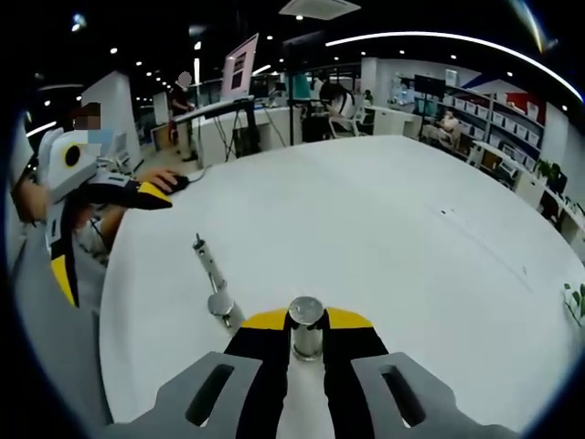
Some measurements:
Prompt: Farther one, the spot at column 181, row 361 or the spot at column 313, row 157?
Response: The spot at column 313, row 157.

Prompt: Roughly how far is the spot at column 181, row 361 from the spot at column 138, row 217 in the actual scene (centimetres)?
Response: 33.5 centimetres.

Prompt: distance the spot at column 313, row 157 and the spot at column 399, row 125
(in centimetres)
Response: 329.5 centimetres.

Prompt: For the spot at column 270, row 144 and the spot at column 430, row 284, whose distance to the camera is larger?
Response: The spot at column 270, row 144.

